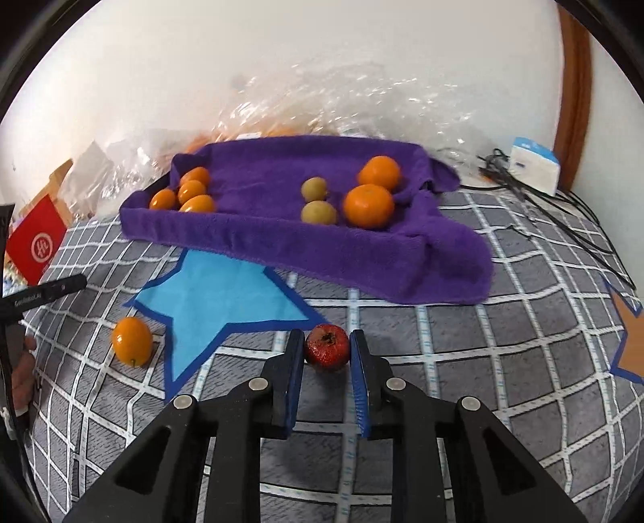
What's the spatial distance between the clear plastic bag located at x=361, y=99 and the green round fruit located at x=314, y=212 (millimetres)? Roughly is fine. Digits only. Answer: 285
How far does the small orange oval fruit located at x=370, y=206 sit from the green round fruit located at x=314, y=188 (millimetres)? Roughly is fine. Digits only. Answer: 62
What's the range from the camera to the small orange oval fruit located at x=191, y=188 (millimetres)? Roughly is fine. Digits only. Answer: 234
